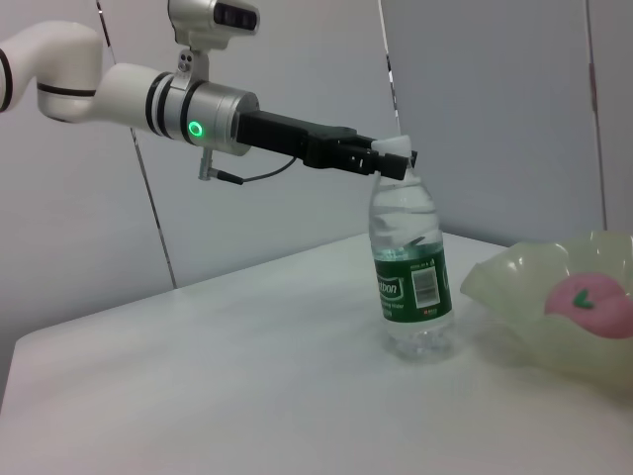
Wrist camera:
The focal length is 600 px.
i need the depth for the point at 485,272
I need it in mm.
Looks like 524 mm.
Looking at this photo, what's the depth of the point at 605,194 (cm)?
Estimated at 62.1 cm.
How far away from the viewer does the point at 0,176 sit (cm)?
77.7 cm, roughly.
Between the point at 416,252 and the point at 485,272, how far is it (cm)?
9.2 cm or so.
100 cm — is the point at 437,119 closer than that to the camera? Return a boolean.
True
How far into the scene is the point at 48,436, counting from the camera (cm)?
Roughly 50.1 cm from the viewpoint.
